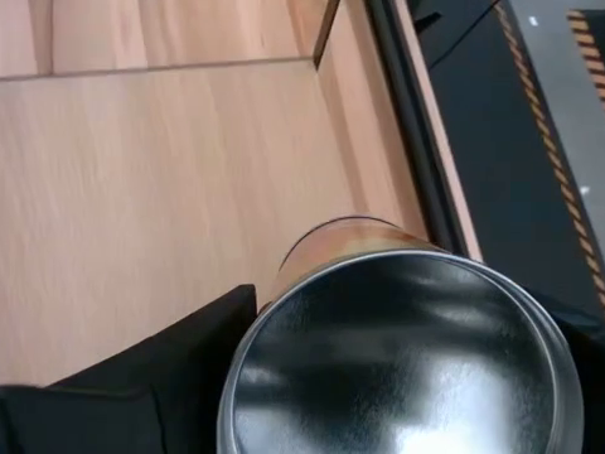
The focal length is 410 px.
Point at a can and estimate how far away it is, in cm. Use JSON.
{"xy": [403, 357], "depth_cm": 8.1}
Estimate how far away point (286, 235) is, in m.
0.237
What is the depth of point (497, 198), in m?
1.229
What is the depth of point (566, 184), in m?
1.306
